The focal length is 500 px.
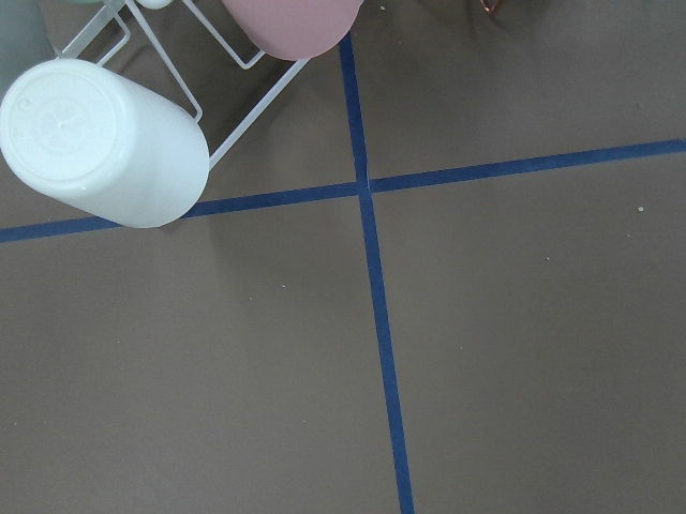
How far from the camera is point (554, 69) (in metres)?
0.36

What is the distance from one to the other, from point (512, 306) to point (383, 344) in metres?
0.10

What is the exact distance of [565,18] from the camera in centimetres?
35.9

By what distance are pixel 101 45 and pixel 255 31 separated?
15.5 cm

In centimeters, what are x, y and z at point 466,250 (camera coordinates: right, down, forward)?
(8.9, -0.7, 36.0)

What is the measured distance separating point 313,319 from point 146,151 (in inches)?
7.03

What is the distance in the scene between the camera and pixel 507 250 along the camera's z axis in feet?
1.18

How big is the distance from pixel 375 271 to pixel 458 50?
0.558ft

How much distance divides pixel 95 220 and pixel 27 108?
16.3cm

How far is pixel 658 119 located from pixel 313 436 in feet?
1.11

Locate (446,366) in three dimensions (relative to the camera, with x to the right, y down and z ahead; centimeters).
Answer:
(7.4, 7.7, 36.1)

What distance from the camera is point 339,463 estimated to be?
1.186 ft

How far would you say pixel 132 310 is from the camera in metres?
0.36

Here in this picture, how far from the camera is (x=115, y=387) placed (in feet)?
1.19

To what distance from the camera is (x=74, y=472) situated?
14.24 inches

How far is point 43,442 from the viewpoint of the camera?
0.36 m

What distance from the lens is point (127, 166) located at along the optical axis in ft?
0.71

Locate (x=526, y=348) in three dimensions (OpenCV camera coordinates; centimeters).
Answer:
(13.3, 6.4, 36.1)
